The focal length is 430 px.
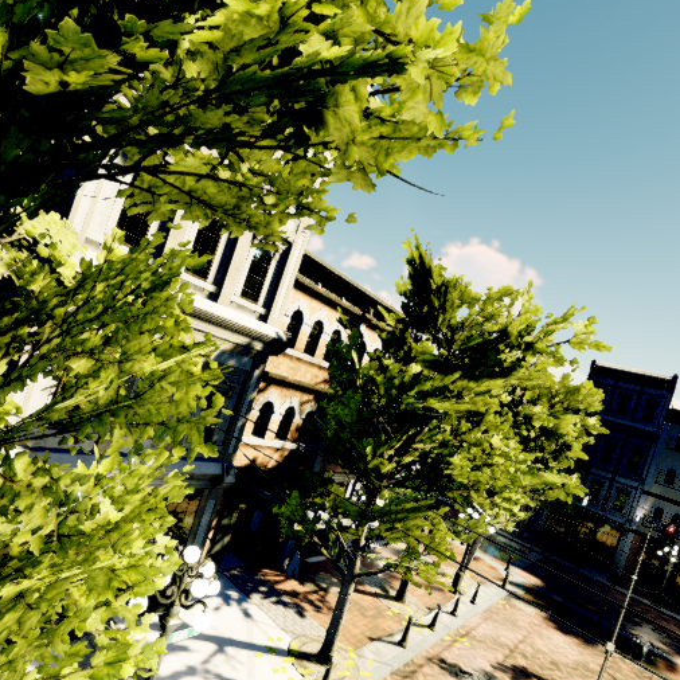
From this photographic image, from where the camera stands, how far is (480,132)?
12.1 ft

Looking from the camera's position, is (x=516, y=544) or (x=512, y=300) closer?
(x=512, y=300)

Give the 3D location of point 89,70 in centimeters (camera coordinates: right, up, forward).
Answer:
(-96, 103, 168)

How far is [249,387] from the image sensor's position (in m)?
11.1

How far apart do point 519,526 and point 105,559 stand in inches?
1431

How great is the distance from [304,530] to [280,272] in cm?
658

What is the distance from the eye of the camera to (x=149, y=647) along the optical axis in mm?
3563

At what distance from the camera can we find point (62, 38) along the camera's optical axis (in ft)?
4.79

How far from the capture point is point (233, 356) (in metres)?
10.6

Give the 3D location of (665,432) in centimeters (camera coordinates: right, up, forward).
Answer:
(2266, -654, 3077)

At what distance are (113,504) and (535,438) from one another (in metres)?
16.8

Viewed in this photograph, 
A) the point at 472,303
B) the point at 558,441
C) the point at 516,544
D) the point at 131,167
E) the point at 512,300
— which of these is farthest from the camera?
the point at 516,544

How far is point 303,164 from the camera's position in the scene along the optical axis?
372 centimetres

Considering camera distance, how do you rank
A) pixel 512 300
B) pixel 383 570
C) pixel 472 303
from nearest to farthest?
pixel 512 300, pixel 383 570, pixel 472 303

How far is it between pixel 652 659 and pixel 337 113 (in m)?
24.5

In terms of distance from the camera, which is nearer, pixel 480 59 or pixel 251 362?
pixel 480 59

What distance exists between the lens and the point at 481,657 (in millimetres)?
13064

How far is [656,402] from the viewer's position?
3159cm

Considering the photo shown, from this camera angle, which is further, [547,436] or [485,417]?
[547,436]

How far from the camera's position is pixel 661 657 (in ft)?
59.1

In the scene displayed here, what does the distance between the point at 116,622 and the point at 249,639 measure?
312cm

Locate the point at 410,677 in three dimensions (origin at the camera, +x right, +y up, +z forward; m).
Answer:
(1.85, -8.94, 10.84)

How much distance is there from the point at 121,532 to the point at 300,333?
927 centimetres
